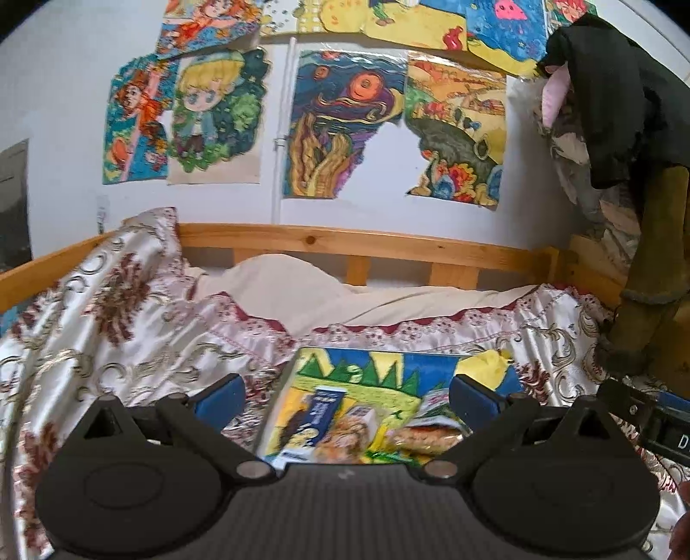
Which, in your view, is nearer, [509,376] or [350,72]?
[509,376]

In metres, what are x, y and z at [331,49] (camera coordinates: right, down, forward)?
(-0.039, -0.598, 0.590)

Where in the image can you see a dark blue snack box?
(317, 414)

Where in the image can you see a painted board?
(388, 366)

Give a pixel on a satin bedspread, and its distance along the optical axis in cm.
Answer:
(108, 328), 38.7 cm

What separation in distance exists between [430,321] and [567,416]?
557 millimetres

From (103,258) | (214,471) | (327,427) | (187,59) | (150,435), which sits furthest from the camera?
(187,59)

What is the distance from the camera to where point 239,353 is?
0.514 m

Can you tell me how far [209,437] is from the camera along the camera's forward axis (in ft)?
0.228

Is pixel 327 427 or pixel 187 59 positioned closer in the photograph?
pixel 327 427

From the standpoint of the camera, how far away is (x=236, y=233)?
0.690 metres

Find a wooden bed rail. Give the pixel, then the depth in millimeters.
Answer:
(345, 244), 697 millimeters

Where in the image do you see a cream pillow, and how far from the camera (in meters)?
(276, 280), 0.644 meters

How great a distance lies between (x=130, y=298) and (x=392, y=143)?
0.636 m

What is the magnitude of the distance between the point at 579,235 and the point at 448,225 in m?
0.368

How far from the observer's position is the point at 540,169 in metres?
0.679

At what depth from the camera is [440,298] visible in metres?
0.666

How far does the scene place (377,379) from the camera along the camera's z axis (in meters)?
0.505

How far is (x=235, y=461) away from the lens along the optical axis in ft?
0.201

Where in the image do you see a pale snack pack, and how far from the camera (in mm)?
(354, 433), 334 mm

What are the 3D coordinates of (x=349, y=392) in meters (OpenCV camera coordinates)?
(0.003, 0.143, 0.480)

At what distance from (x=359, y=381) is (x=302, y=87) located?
65.6 cm

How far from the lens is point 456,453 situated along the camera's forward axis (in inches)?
2.55
